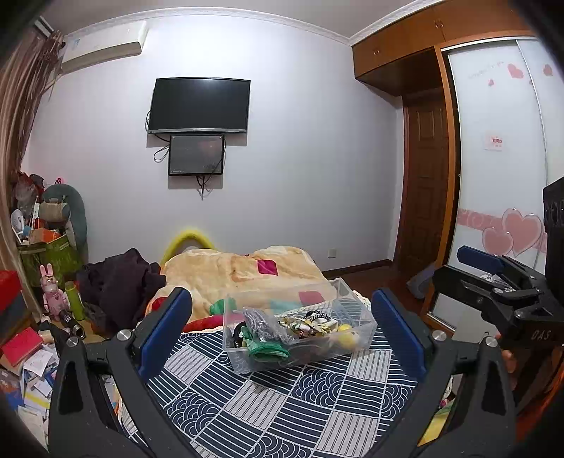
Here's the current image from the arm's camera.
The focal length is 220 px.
Find the distance between the yellow ball-like toy and the camera. (in meters) Return JSON.
Answer:
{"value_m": 0.315}
Point to the beige blanket, then give the depth in meters. Return JSON.
Answer:
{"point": [240, 271], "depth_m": 0.846}
Is the gap between the camera and the spot at (225,159) smaller than 0.8 meters? Return JSON.
Answer:
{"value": false}
